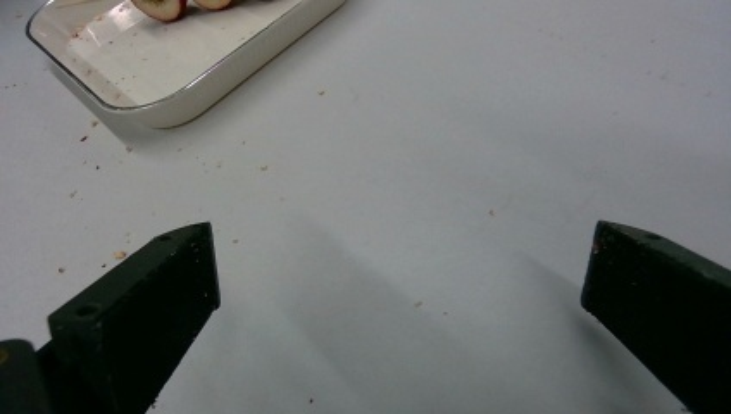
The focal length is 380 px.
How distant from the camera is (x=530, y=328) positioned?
10.2 centimetres

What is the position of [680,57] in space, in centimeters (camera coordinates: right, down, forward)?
(12.1, -5.7, 14.3)

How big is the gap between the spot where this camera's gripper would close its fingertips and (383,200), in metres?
0.021

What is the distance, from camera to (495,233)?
118 mm

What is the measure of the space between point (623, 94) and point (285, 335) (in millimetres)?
147

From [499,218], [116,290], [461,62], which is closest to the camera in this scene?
[116,290]

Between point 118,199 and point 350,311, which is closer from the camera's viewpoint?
point 350,311

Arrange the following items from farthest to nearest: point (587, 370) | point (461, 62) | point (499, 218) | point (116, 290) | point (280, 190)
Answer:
1. point (461, 62)
2. point (280, 190)
3. point (499, 218)
4. point (587, 370)
5. point (116, 290)

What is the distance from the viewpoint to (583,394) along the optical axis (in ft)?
0.300

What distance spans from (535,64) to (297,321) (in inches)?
5.38

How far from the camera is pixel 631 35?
15.4 cm

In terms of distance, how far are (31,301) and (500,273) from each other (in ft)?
0.530

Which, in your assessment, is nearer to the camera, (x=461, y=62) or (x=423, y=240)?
(x=423, y=240)

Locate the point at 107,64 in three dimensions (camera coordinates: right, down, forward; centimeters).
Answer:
(-14.1, -7.8, 20.3)

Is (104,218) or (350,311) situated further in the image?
(104,218)

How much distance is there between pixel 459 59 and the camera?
163 millimetres

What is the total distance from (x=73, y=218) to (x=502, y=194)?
0.548 feet

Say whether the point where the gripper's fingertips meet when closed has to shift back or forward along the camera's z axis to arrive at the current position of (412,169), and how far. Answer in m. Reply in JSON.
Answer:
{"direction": "forward", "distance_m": 0.024}

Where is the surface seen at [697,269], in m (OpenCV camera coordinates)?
(0.055, 0.011, 0.062)

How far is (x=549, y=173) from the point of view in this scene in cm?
12.6

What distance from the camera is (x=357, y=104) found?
0.522 ft

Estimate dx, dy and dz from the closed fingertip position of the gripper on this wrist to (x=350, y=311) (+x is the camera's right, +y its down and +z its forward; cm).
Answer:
(-1.3, 2.5, 0.0)

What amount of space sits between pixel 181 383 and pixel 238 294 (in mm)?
29

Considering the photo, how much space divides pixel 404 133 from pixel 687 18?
0.128m

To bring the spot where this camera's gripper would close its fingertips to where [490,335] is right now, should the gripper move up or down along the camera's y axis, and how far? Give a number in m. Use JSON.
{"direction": "down", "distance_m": 0.029}

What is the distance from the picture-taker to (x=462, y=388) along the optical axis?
0.317ft

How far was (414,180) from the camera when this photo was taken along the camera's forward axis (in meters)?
0.134
